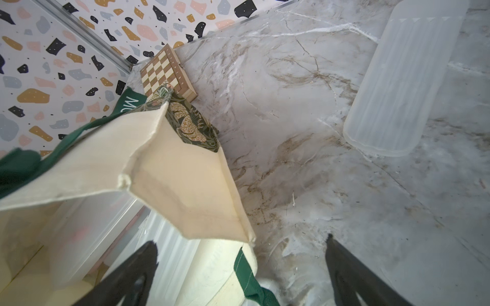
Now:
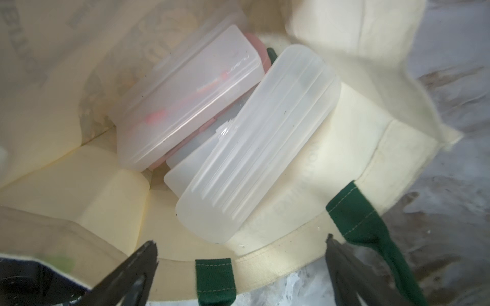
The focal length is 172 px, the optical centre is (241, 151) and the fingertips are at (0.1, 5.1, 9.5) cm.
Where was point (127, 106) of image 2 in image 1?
[54, 229]
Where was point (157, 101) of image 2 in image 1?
[80, 219]
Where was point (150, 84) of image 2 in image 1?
[71, 206]
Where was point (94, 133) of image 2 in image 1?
[26, 258]
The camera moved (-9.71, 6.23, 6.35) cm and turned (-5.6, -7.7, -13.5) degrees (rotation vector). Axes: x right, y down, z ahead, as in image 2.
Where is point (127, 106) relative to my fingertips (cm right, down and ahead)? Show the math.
Match in image 1: (54, 229)
Lens distortion: small, but non-square pixels can throw off triangulation
Depth by eye ≈ 21.8 cm
Right of the camera ≈ -14.4 cm
Down from the camera ≈ -5.3 cm
Offset = (right, down, depth) - fingertips = (-14.4, -5.3, 21.8) - (0.1, 5.1, 9.5) = (-14.5, -10.4, 12.3) cm
Would the fingertips close on that exact spot? no
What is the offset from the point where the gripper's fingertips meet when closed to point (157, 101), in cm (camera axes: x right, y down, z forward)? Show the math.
Match in image 1: (80, 219)
Lens distortion: small, but non-square pixels can throw off triangulation
Depth by eye ≈ 20.7 cm
Right of the camera ≈ -10.0 cm
Down from the camera ≈ -5.7 cm
Offset = (right, down, depth) - fingertips = (-10.0, -5.7, 20.7) - (0.1, 5.1, 9.5) = (-10.1, -10.8, 11.2) cm
Would the fingertips close on that exact spot? no
